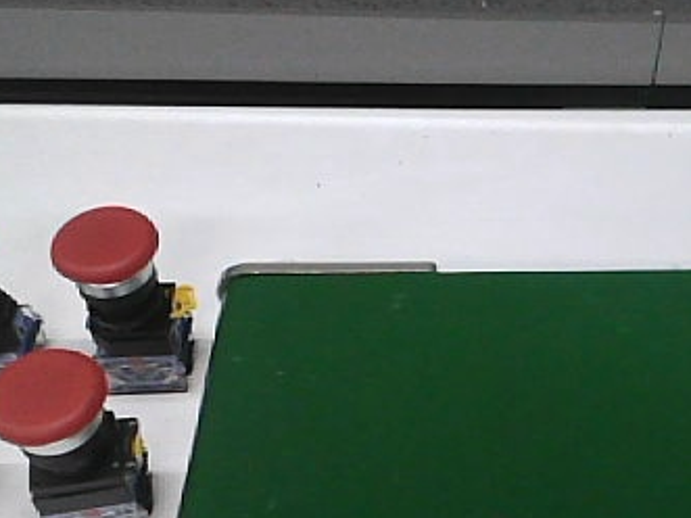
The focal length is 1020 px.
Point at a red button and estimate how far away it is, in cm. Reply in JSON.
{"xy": [103, 245], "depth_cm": 37.2}
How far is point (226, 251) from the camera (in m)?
0.475
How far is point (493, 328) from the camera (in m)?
0.357
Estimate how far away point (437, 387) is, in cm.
34.1
